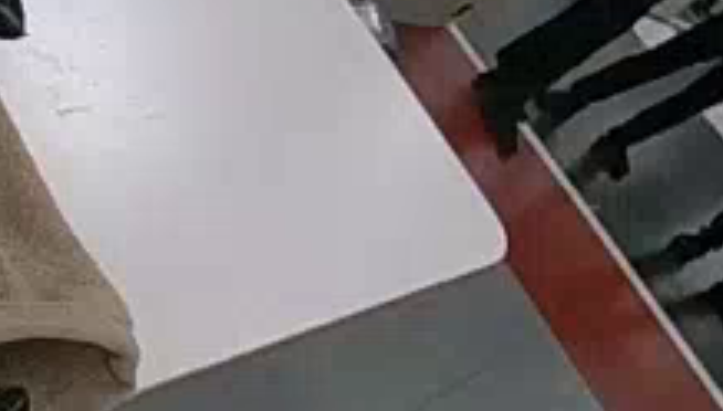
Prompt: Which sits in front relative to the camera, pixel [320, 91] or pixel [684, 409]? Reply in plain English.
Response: It looks like pixel [320, 91] is nearer.

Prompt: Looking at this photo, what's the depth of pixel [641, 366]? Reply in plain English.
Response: 2562mm.

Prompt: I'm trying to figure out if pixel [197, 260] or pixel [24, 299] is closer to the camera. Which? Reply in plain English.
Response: The closer one is pixel [24, 299].

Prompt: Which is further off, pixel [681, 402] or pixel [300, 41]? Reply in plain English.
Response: I'd go with pixel [681, 402].

